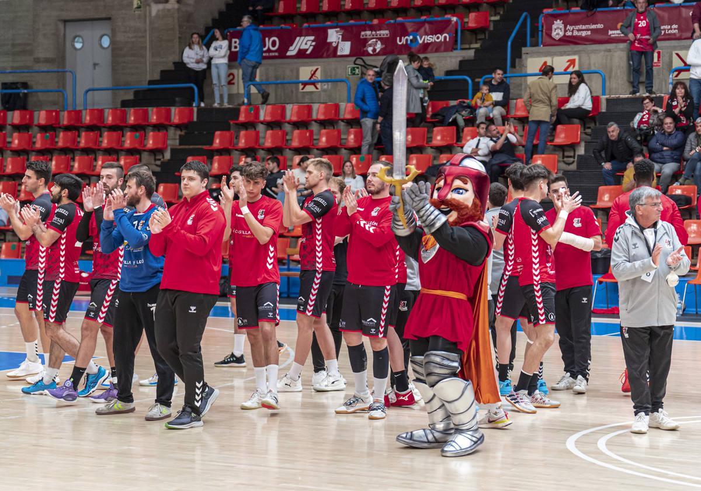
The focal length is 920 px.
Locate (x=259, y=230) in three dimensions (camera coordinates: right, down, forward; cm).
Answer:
(-71, -12, 713)

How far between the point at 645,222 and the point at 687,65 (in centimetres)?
1129

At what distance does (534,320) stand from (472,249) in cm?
194

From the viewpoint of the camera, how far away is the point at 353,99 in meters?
20.0

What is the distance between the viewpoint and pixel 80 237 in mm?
7559

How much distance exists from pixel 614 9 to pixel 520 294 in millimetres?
12088

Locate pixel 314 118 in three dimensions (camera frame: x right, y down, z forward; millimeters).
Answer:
(-749, -2636, 19125)

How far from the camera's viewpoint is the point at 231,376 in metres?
9.01

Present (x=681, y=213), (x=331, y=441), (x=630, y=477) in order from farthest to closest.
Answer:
(x=681, y=213)
(x=331, y=441)
(x=630, y=477)

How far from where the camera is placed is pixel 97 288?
7.68 meters

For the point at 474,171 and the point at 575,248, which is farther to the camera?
the point at 575,248

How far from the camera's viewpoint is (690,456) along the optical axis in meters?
5.88

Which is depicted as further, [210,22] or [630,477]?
[210,22]

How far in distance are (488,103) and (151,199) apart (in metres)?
10.2

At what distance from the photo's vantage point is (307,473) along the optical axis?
5.43 metres

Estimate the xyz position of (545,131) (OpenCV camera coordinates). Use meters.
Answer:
(3.38, -1.97, 15.93)

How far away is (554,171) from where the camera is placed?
15.3 metres

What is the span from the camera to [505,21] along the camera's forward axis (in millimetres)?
19875

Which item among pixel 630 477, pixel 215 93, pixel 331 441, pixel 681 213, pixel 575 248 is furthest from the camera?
pixel 215 93

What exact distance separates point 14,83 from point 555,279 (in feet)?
61.1

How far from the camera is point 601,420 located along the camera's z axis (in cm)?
698

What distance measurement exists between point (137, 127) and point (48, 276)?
1344 cm

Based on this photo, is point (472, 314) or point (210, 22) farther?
point (210, 22)
